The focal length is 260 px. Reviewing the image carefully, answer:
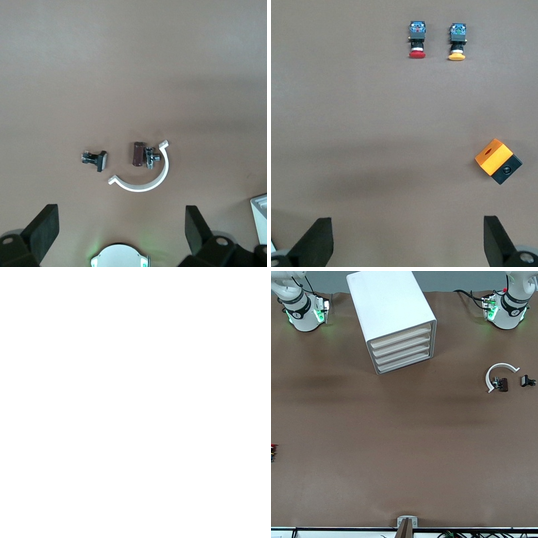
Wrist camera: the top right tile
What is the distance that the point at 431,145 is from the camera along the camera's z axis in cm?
64.5

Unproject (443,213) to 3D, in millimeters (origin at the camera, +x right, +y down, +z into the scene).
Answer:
(103, 208, 670)

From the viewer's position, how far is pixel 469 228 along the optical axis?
67.0cm

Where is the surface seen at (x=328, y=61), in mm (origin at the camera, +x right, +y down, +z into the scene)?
(-183, -175, 637)

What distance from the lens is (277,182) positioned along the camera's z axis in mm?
697

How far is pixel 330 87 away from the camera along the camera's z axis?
2.121 ft

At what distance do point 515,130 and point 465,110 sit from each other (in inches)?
5.36

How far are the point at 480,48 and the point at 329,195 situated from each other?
1.741ft

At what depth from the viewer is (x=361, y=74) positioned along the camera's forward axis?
634 mm

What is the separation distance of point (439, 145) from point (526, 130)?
0.722ft

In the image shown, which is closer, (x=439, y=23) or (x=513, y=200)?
(x=439, y=23)

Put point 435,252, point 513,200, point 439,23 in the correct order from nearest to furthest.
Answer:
point 439,23, point 513,200, point 435,252

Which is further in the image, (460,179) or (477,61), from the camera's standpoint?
(460,179)

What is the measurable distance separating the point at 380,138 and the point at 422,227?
0.260 meters

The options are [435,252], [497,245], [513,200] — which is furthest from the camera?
[435,252]

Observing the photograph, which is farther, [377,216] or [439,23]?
[377,216]

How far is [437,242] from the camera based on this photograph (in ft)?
2.245

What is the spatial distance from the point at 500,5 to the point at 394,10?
25.1cm

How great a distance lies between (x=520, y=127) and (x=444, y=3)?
35.1 cm

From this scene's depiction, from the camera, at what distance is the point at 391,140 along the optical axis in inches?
25.70

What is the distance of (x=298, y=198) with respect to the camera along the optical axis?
2.294 feet

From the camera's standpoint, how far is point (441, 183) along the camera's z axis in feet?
2.160

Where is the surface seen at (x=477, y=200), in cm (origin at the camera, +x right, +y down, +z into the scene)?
(19.0, 17.4, 65.6)
